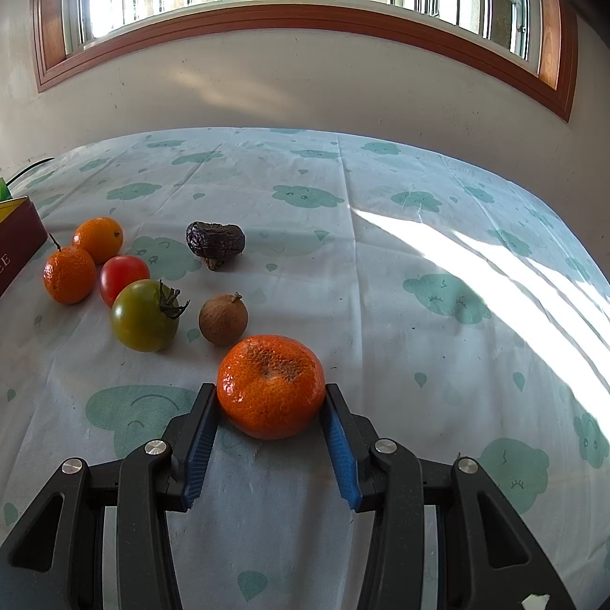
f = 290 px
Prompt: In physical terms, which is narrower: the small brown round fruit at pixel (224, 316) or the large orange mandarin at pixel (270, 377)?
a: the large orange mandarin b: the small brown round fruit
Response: b

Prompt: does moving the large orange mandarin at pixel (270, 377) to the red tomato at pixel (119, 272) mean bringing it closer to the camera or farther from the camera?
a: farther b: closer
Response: a

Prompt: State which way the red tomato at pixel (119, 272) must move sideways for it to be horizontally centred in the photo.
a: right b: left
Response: a

